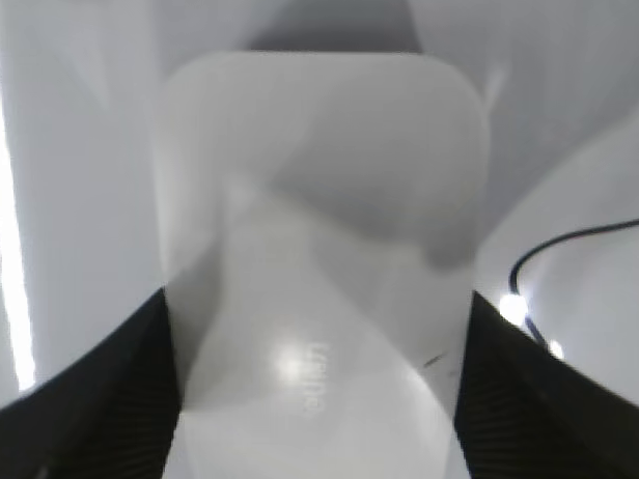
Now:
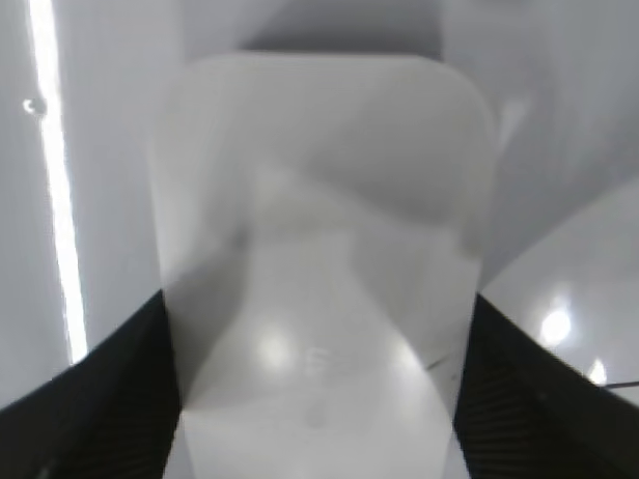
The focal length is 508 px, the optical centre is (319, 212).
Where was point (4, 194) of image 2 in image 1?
out of view
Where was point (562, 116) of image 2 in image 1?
out of view
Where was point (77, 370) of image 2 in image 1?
on the gripper
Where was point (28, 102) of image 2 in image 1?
out of view
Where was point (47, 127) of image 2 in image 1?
out of view
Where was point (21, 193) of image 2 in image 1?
out of view
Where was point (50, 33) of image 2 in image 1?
out of view
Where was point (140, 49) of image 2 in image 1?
out of view
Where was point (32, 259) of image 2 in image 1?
out of view
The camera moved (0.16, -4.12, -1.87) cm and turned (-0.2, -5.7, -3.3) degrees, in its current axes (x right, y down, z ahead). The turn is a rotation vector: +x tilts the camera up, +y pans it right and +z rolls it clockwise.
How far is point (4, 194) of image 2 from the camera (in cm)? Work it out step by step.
Match in image 1: out of view, so can't triangulate
Depth ≈ 13.9 cm
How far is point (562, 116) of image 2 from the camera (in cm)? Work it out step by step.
Match in image 1: out of view, so can't triangulate
Depth ≈ 10.8 cm
